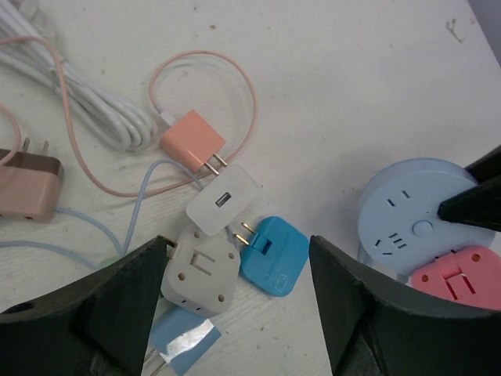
Q1. Considering only width, is the blue plug seen at column 272, row 254 too wide to pass between fingers opened to 1 in?
A: No B: Yes
A1. B: Yes

Q2. Should the off-white plug adapter go down or up in the frame in order to reach the orange charger seen at column 192, row 141?
A: down B: up
A2. B: up

Q3. what's the camera-frame offset from the socket seen at column 415, row 215 to the orange charger seen at column 192, row 141 (left/right, up/down, forward/back)?
A: 7 in to the right, then 2 in up, then 1 in forward B: 7 in to the left, then 2 in down, then 1 in forward C: 7 in to the left, then 2 in up, then 1 in forward D: 7 in to the right, then 2 in down, then 1 in forward
A3. C: 7 in to the left, then 2 in up, then 1 in forward

Q4. In the frame, is the pink plug seen at column 458, row 273 to the right or to the left of the off-white plug adapter?
A: left B: right
A4. B: right

Q5. Relative to the blue plug seen at column 272, row 254, is the pink plug seen at column 458, row 273 on the left or the right in the image?
A: right B: left
A5. A: right

Q6. The white USB charger seen at column 223, row 202 remains still. In the picture, must the off-white plug adapter travel down or up to get to it?
A: down B: up
A6. B: up

Q7. Toward the orange charger seen at column 192, row 141, does the pink plug seen at column 458, row 273 need to move up or down in the image?
A: down B: up
A7. B: up

Q8. For a robot that picked up the pink plug seen at column 458, row 273, which way would it carry it to reach the white USB charger seen at column 223, row 202, left or right in the frame?
A: right B: left
A8. B: left

